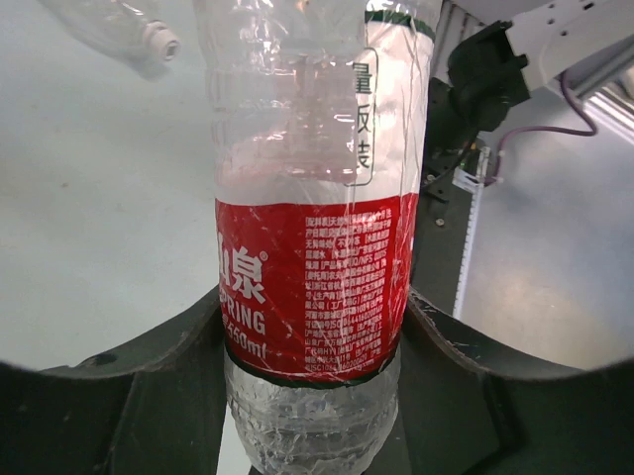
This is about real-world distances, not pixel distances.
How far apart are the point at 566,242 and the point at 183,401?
596 millimetres

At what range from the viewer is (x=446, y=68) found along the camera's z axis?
590 mm

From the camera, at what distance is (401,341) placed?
11.4cm

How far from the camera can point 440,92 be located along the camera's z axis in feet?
1.699

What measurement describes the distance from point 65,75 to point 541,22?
46.6cm

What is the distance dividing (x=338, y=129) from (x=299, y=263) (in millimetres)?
29

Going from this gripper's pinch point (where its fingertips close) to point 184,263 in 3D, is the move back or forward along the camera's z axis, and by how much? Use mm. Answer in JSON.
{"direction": "forward", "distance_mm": 199}

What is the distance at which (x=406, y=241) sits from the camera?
0.316 ft

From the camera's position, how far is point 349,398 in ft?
0.319

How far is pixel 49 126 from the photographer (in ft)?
1.149

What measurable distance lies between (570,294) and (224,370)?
53.6 cm

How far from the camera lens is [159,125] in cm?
39.0

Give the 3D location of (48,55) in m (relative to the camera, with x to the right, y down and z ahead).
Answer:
(-0.266, -0.180, 0.374)

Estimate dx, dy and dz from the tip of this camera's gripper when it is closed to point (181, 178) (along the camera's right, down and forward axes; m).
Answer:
(-0.134, -0.078, 0.228)

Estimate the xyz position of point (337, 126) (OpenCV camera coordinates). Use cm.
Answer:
(0.3, -2.3, 7.7)

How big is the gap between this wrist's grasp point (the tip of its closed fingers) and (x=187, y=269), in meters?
0.231

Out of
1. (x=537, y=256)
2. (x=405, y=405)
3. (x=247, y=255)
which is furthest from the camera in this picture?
(x=537, y=256)

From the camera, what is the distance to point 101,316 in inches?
12.20

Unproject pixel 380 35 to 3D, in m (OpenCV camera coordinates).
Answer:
(0.012, -0.041, 0.076)

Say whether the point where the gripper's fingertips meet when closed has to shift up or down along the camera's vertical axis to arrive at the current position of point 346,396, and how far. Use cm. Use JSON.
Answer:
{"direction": "down", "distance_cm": 2.1}

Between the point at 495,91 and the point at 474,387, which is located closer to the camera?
the point at 474,387

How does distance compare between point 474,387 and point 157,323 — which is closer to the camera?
point 474,387

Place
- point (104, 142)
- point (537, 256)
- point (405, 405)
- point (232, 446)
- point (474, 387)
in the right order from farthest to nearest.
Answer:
point (537, 256)
point (104, 142)
point (232, 446)
point (405, 405)
point (474, 387)

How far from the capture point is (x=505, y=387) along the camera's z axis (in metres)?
0.052

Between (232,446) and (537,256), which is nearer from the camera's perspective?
(232,446)

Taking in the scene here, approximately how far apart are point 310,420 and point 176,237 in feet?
0.960

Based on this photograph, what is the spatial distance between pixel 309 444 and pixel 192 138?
0.361 m
